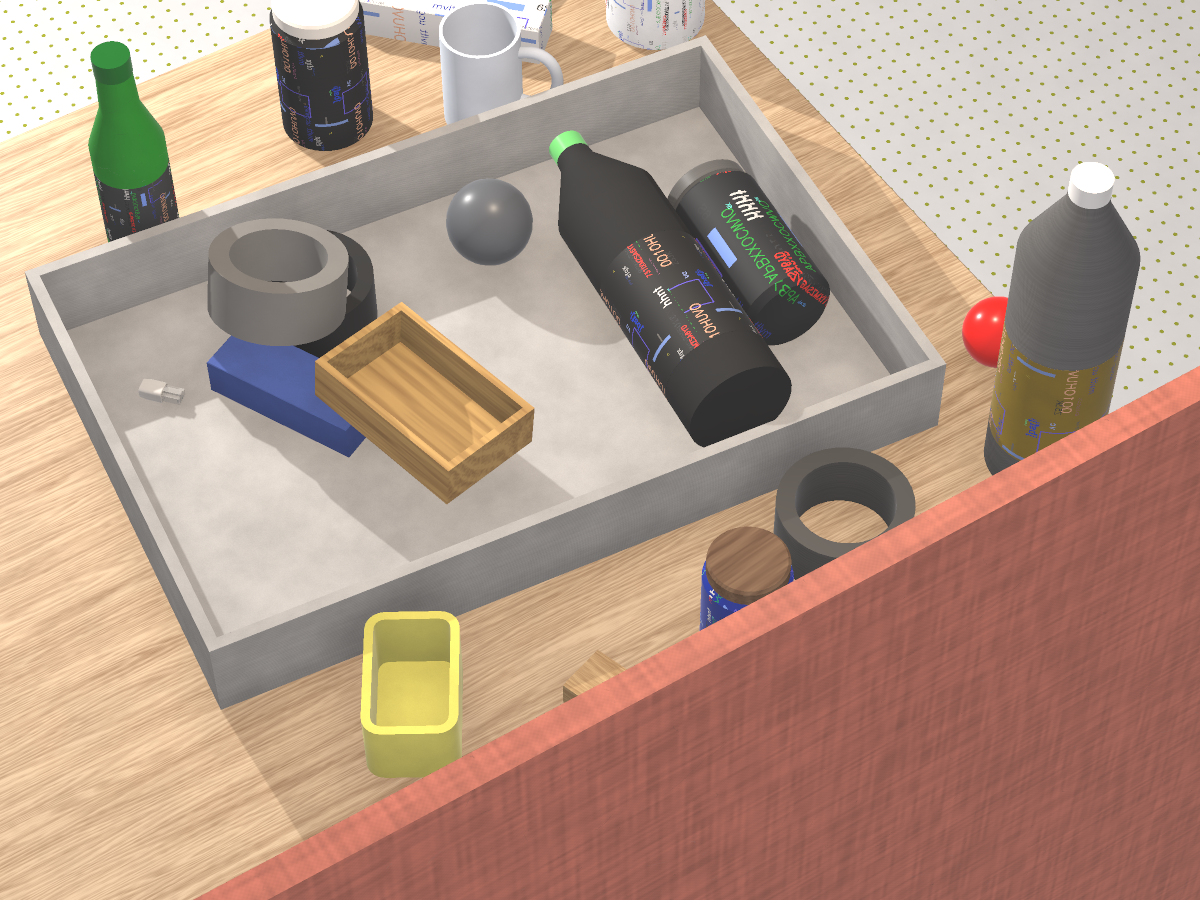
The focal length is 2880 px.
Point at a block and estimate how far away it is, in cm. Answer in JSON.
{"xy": [280, 390], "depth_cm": 222.6}
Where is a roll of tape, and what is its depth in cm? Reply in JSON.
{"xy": [277, 304], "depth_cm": 217.9}
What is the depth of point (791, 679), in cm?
159.5
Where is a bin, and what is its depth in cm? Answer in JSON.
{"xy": [411, 693], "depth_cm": 209.4}
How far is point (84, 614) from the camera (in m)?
2.142
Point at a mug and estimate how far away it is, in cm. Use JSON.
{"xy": [484, 59], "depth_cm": 236.7}
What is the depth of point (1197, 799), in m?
2.088
